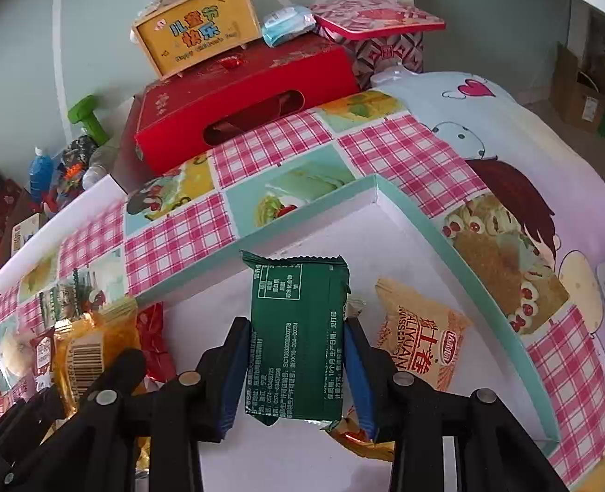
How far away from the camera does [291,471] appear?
0.138 m

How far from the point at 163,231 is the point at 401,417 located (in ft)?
0.886

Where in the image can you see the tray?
(450, 242)

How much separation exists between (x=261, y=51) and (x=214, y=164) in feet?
0.864

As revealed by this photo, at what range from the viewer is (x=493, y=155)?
0.728 ft

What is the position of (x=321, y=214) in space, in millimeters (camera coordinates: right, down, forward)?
(15, -24, 220)

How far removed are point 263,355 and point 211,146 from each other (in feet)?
1.132

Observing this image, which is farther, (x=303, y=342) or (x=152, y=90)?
(x=152, y=90)

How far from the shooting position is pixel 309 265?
12.8 cm

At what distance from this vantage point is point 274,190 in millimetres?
261

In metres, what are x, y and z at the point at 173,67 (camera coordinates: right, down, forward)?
(-0.228, -0.322, 0.401)

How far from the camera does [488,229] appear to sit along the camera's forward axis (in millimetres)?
189

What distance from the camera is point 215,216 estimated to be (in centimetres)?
26.1

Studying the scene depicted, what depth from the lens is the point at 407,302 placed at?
0.148m

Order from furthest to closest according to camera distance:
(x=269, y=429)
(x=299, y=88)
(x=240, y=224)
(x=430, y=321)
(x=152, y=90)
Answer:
(x=152, y=90)
(x=299, y=88)
(x=240, y=224)
(x=269, y=429)
(x=430, y=321)

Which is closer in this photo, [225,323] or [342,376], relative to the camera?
[342,376]

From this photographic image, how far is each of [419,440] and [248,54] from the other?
529mm

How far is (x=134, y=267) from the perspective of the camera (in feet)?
0.837
